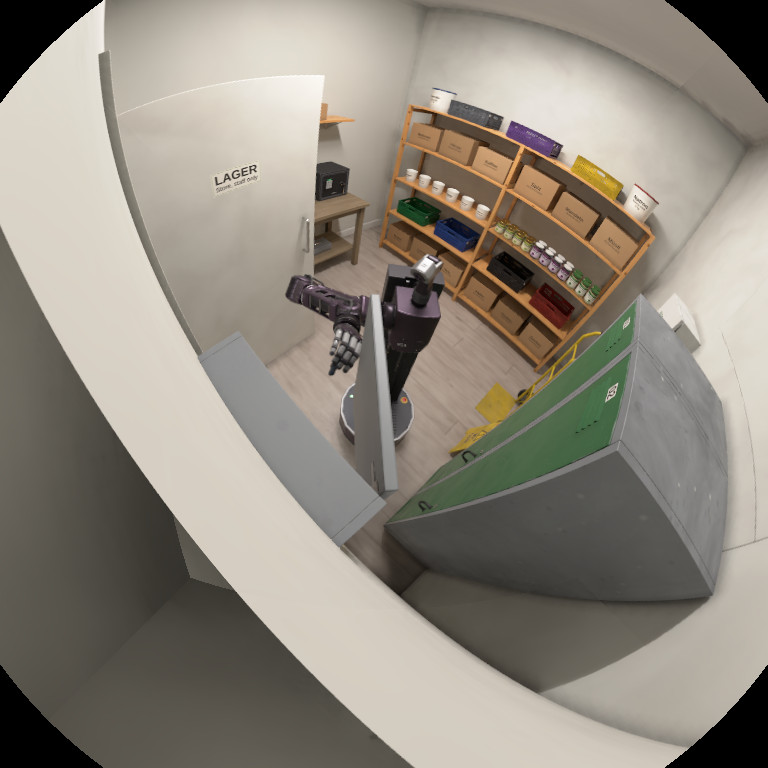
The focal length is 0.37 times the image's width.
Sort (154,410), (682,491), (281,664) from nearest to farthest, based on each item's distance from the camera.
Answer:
(154,410)
(281,664)
(682,491)

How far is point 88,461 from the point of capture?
0.125 m

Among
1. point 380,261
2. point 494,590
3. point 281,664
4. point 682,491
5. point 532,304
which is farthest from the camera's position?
point 380,261

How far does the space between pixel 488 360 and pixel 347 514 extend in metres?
2.671

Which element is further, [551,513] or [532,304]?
[532,304]

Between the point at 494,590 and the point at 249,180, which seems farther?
the point at 249,180

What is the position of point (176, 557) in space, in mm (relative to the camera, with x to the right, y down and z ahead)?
(-174, 146, 165)

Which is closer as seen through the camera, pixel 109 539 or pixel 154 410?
pixel 154 410

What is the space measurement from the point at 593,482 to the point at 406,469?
1.791 m

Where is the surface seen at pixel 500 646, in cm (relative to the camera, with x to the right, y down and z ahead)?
(35.1, 79.0, 55.3)

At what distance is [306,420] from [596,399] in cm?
49.9

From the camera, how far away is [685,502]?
0.238 m

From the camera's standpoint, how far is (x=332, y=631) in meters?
0.020

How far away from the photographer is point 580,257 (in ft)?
6.753

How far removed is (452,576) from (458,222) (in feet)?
10.466

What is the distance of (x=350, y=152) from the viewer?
2.354 m

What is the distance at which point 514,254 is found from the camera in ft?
8.454

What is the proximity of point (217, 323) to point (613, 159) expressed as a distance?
3237 mm

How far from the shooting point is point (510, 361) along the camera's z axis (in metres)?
2.746

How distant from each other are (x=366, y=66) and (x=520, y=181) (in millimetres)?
1875

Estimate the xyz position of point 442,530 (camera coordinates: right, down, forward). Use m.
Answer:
(0.208, 0.520, 0.912)

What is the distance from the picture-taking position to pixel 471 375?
2563 millimetres

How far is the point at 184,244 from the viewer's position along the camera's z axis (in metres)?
1.010
